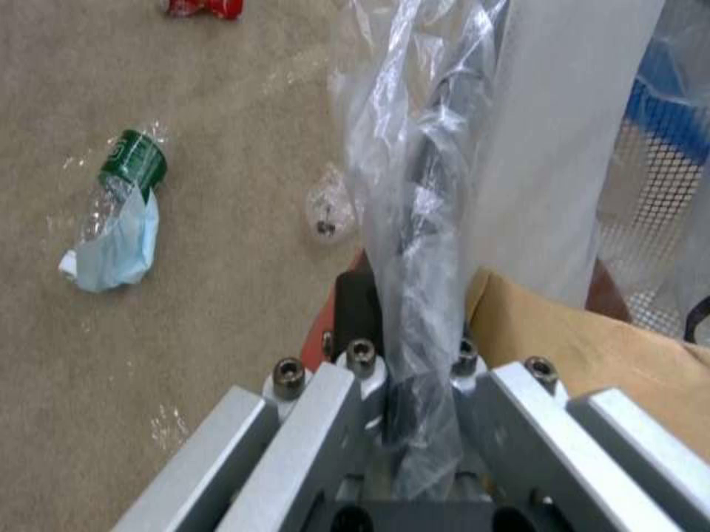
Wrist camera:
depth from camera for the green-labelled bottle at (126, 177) 42.6 cm
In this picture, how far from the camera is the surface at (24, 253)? 42.0 cm
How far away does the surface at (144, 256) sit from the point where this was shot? 42.0 cm
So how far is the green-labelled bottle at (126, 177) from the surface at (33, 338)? 16.3 cm
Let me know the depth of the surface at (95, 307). 42.2 cm
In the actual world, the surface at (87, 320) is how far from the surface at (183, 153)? 21.3 cm
